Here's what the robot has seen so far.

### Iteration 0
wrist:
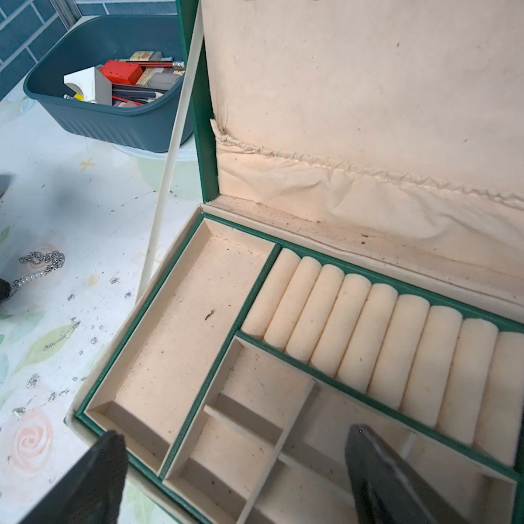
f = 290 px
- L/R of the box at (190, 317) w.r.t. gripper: Left.

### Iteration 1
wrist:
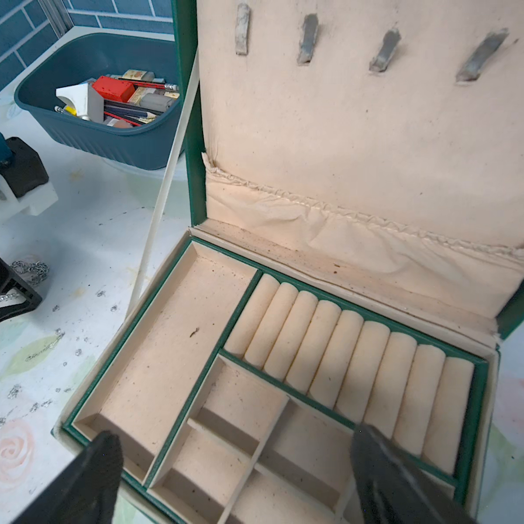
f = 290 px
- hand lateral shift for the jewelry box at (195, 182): Left 29mm.

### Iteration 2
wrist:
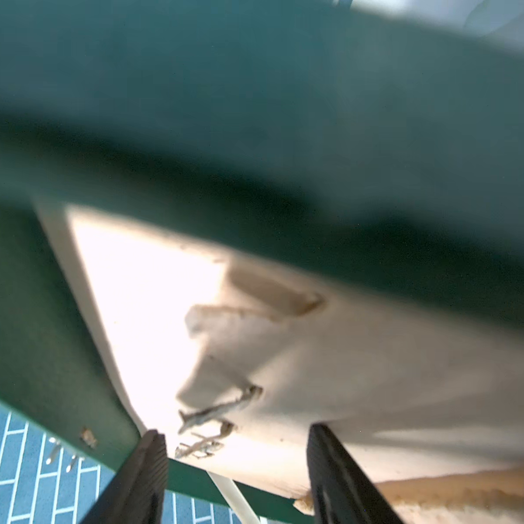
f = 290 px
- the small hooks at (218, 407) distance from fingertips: 10mm.

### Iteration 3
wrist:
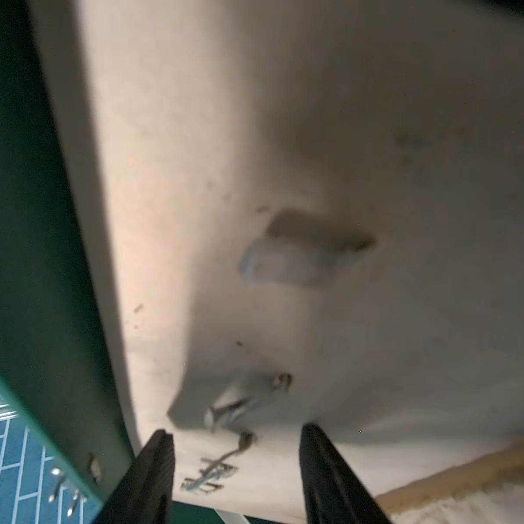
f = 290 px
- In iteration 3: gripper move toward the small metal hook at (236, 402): Right 2mm, up 17mm, back 1mm.
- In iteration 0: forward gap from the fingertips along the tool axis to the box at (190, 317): 110mm.

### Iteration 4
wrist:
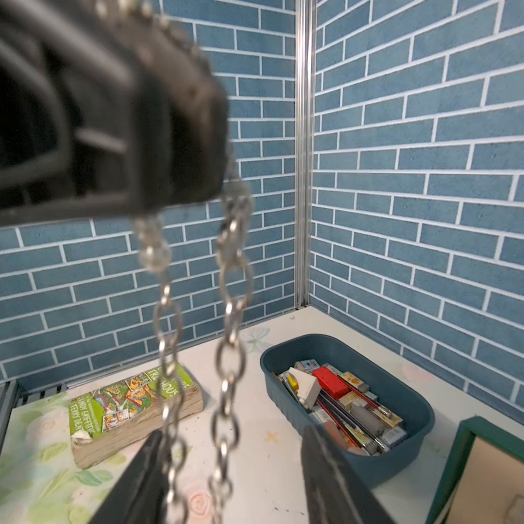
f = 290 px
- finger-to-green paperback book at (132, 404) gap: 442mm.
